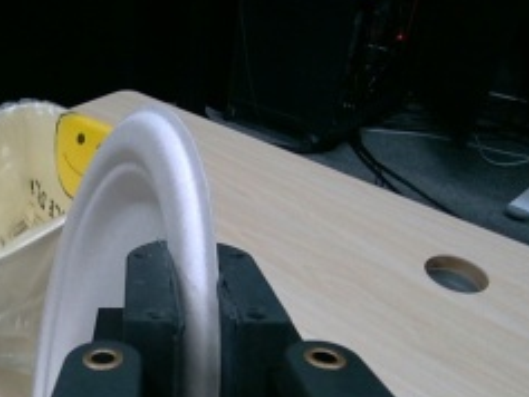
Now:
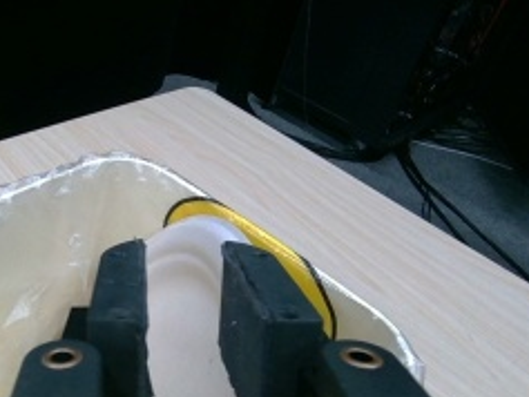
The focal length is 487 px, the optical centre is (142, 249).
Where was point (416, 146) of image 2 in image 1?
[366, 133]
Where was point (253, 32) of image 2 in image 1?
[199, 54]
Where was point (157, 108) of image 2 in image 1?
[92, 108]
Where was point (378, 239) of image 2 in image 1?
[250, 166]
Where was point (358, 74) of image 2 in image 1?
[298, 77]
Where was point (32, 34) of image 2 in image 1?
[4, 81]
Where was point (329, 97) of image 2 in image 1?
[277, 100]
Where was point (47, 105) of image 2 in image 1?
hidden
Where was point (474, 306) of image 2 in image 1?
[313, 196]
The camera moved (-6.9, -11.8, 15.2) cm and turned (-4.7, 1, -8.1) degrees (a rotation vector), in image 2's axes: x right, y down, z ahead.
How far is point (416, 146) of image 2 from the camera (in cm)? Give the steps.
Same point in image 1: (366, 133)
Lens distortion: small
Corrected for the turn = (366, 133) rotated by (4.7, -1, 8.1) degrees = (377, 124)
Parallax in x = 377 − 416 = -39 px
Pixels from centre = 377 − 142 = 235 px
Depth = (focal length × move right − pixels from centre × move ahead) ÷ parallax = (487 × (-6.9) − 235 × 15.2) ÷ (-39) = (-3360.3 − 3572) ÷ (-39) = -6932.3 ÷ (-39) = 177.8 cm
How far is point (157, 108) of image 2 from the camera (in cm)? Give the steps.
Same point in image 1: (92, 108)
Lens distortion: small
Corrected for the turn = (92, 108) rotated by (4.7, -1, 8.1) degrees = (106, 57)
Parallax in x = 106 − 157 = -51 px
Pixels from centre = 106 − 142 = -36 px
Depth = (focal length × move right − pixels from centre × move ahead) ÷ parallax = (487 × (-6.9) − (-36) × 15.2) ÷ (-51) = (-3360.3 − (-547.2)) ÷ (-51) = -2813.1 ÷ (-51) = 55.2 cm
